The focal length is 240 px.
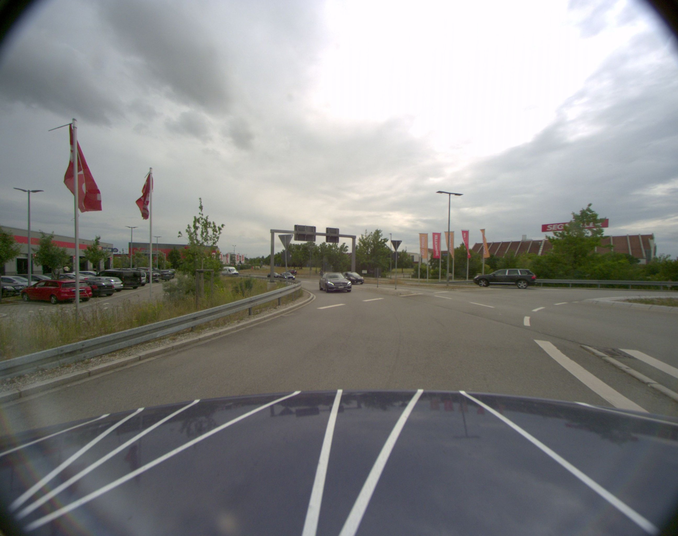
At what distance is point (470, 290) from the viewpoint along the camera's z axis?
18591 mm

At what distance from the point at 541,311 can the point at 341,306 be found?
7895 mm

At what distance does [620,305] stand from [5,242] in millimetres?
34027

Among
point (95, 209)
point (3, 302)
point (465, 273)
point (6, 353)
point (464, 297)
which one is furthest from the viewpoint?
point (465, 273)

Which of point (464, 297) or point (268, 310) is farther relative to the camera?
point (464, 297)

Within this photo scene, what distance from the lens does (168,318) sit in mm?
7768

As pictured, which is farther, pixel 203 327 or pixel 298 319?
pixel 298 319

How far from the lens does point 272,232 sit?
97.8 feet

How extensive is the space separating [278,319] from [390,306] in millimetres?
4895

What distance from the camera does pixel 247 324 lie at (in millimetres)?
6847

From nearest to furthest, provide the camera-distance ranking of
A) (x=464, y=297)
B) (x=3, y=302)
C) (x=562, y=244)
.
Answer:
(x=464, y=297)
(x=3, y=302)
(x=562, y=244)

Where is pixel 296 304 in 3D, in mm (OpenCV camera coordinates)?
(-1996, 1526, 10856)

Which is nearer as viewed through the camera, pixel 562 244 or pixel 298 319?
pixel 298 319

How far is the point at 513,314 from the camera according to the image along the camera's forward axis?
338 inches

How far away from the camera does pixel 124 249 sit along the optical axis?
1280 inches

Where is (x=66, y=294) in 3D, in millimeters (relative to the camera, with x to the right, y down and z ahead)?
(-18205, 1607, 15833)

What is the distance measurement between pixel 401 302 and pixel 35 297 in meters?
24.1

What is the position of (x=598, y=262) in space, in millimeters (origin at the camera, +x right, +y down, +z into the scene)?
(29207, -959, 26926)

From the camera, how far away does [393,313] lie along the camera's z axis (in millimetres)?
8647

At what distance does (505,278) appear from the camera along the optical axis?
20.6 m

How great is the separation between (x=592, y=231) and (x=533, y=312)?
95.1 feet

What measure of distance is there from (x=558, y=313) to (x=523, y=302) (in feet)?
10.1

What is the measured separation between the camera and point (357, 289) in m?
20.2
